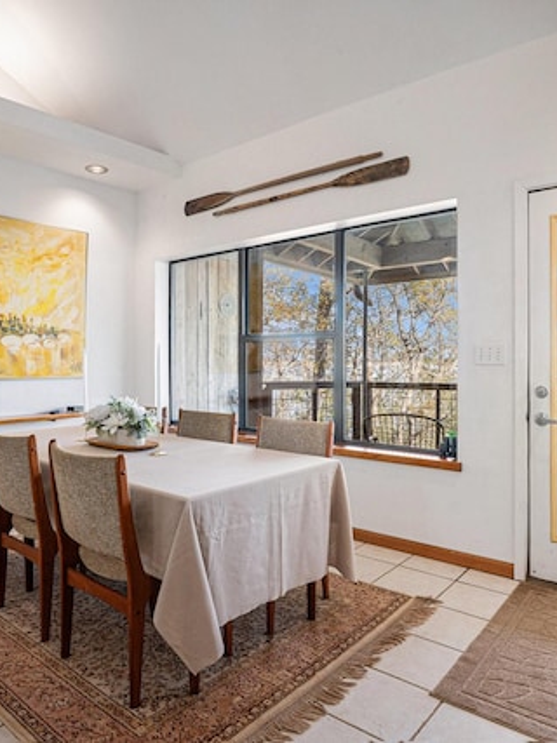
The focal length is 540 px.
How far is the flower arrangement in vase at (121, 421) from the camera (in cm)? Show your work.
Edge pixels: (84, 421), (158, 421)
True size ~ 37.0 cm
Apparent size = 158 - 84 = 74 px
Depth = focal length * true size / apparent size = 540 * 37.0 / 74 = 270.0 cm
